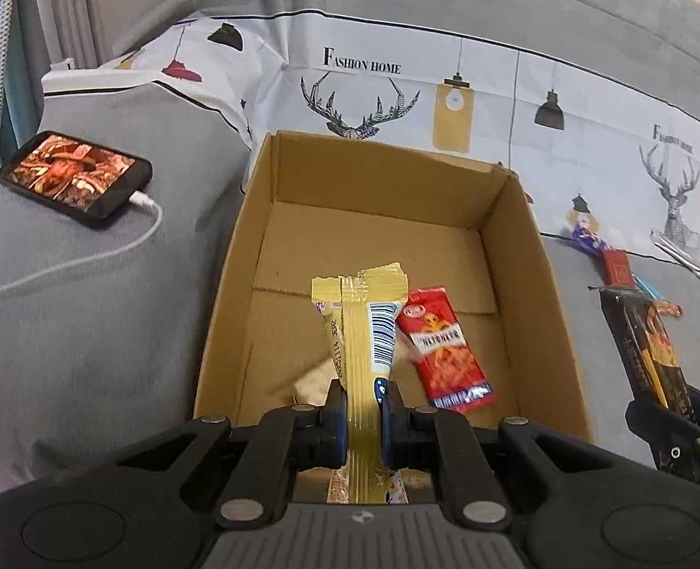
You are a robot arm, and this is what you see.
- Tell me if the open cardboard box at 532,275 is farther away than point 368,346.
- yes
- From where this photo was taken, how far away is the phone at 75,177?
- about 11.3 in
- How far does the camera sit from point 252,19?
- about 21.5 in
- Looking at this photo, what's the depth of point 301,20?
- about 20.8 in
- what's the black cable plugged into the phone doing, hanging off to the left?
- The cable plugged into the phone is white, not black, and it runs off the left edge of the view.
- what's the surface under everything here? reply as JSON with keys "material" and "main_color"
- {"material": "fabric", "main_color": "grey"}
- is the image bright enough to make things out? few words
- yes, evenly lit and clear
